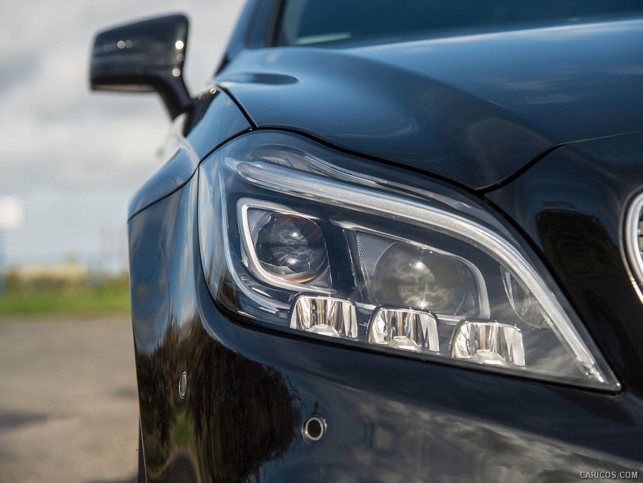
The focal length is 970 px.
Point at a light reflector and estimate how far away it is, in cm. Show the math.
Position in the image: (404, 329)
Edges: (369, 324), (437, 334)
Size in the image = sqrt((437 - 369)**2 + (334 - 324)**2) = 69 px
Real size ~ 6.7 cm
Distance = focal length * real size / size in the image = 970 * 6.7 / 69 = 94.2 cm
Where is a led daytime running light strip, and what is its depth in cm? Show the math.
Position in the image: (425, 219)
Edges: (226, 158), (605, 379)
Size in the image = sqrt((605 - 226)**2 + (379 - 158)**2) = 439 px
Real size ~ 44.6 cm
Distance = focal length * real size / size in the image = 970 * 44.6 / 439 = 98.5 cm
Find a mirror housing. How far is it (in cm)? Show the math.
Position in the image: (144, 60)
Edges: (91, 52), (182, 66)
Size in the image = sqrt((182 - 91)**2 + (66 - 52)**2) = 92 px
Real size ~ 16.3 cm
Distance = focal length * real size / size in the image = 970 * 16.3 / 92 = 171.9 cm
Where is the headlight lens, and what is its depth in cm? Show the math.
Position in the image: (378, 263)
Edges: (198, 189), (616, 382)
Size in the image = sqrt((616 - 198)**2 + (382 - 189)**2) = 460 px
Real size ~ 46.6 cm
Distance = focal length * real size / size in the image = 970 * 46.6 / 460 = 98.3 cm
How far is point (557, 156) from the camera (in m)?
0.99
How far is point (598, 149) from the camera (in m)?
0.98
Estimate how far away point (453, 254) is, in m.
0.98
